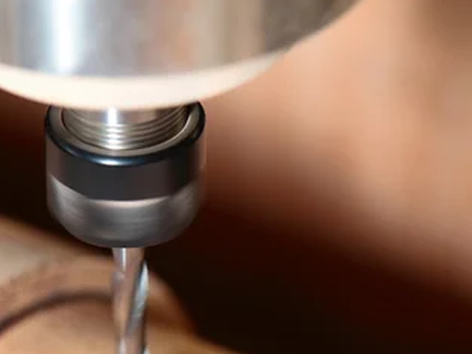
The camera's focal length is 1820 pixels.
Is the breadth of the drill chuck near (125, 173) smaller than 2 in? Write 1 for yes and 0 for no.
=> 1
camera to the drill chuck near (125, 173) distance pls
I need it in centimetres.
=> 31.4 cm.
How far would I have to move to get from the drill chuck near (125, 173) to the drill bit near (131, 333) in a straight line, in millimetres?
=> It's about 52 mm.
